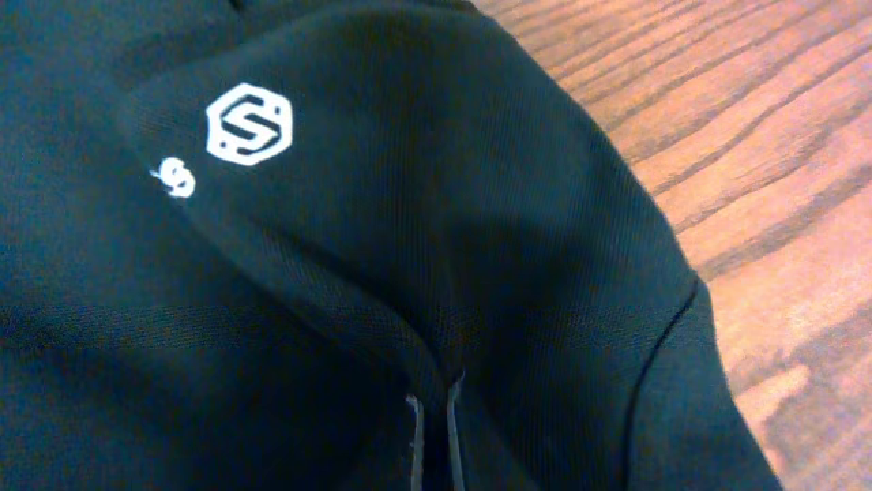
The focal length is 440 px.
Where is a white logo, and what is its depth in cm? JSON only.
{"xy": [250, 109], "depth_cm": 11.9}
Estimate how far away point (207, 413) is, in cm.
10.1
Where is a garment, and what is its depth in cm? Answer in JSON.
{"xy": [352, 288], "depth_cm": 10.8}
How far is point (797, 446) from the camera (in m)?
0.106
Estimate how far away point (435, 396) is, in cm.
7.9
